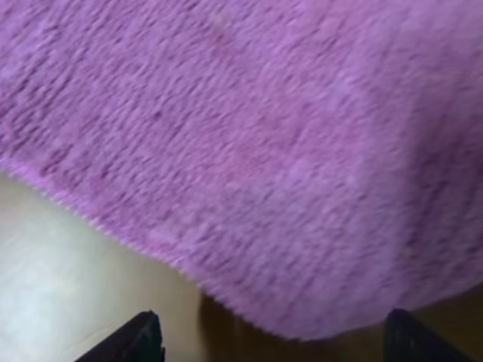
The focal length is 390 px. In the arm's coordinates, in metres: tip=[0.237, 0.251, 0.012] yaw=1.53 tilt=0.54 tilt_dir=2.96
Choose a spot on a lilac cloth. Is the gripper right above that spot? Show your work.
Lilac cloth: at (351, 145)
Spot straight below the gripper: (261, 322)
Gap right in the picture: about 0.029 m
Gap up in the picture: about 0.054 m
Picture right, in the arm's axes = (cos(yaw), sin(yaw)) = (cos(1.53), sin(1.53)) = (0.041, 0.999)
Picture up, in the arm's axes = (-sin(yaw), cos(yaw)) = (-0.999, 0.041)
Move = gap right * picture right + gap up * picture up = 0.029 * (0.041, 0.999) + 0.054 * (-0.999, 0.041) = (-0.053, 0.031) m
Target = tip + move = (0.237, 0.251) + (-0.053, 0.031) = (0.184, 0.282) m
Length of the move = sqrt((-0.053)^2 + 0.031^2) = 0.061 m
Lined up (within 0.02 m)? 0.061 >= 0.02, so no
